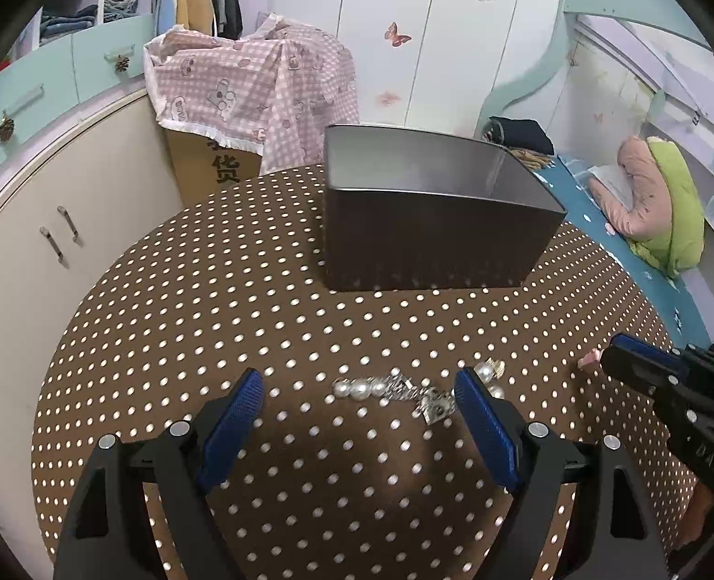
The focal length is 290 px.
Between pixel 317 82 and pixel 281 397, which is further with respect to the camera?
pixel 317 82

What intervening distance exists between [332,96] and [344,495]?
111.8 cm

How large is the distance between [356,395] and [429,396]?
0.036 metres

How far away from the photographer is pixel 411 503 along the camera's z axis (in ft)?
0.322

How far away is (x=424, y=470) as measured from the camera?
10.9 cm

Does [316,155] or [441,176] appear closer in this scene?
[441,176]

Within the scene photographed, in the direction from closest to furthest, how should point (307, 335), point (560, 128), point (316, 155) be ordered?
point (307, 335) < point (316, 155) < point (560, 128)

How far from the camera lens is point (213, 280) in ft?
0.554

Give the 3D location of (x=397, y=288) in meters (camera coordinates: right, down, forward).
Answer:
(0.025, -0.001, 0.174)

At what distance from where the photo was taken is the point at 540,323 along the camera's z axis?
0.167 meters

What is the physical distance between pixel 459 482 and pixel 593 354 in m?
0.104

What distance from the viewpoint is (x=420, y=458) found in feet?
0.368

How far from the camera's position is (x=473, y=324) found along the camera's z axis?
0.162 metres

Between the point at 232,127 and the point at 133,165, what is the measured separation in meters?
0.335

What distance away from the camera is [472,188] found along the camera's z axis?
0.224m

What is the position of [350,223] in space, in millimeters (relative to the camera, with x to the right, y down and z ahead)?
(-3, -31, 133)

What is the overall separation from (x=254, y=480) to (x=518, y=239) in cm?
18.8

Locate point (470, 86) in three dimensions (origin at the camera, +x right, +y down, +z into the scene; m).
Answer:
(0.569, -1.042, 1.104)

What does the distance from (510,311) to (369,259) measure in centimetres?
10.2

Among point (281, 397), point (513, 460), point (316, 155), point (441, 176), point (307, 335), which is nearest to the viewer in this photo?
point (513, 460)

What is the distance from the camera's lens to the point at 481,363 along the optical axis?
0.138 meters

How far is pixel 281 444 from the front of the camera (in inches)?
4.41

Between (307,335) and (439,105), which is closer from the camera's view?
(307,335)
